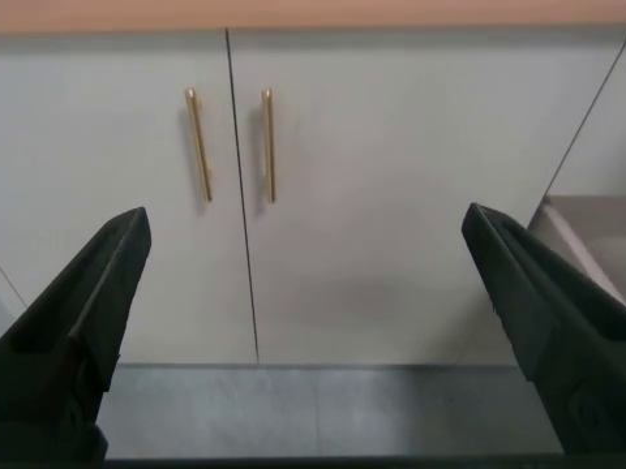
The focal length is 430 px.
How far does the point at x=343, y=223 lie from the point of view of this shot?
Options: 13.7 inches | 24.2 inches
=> 24.2 inches
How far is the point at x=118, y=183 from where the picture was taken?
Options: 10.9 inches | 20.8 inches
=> 20.8 inches
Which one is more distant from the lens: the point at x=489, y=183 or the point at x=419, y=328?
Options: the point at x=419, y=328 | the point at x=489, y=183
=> the point at x=419, y=328
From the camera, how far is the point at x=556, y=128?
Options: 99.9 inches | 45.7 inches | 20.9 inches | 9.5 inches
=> 20.9 inches
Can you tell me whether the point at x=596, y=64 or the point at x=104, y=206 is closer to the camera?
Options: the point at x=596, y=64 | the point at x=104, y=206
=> the point at x=596, y=64
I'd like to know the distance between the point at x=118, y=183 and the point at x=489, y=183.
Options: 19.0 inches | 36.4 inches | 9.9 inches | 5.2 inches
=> 19.0 inches
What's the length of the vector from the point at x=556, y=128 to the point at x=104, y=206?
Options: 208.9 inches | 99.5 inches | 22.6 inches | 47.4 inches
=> 22.6 inches
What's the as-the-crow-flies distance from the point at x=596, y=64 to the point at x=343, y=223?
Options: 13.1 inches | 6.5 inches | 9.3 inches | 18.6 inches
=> 13.1 inches
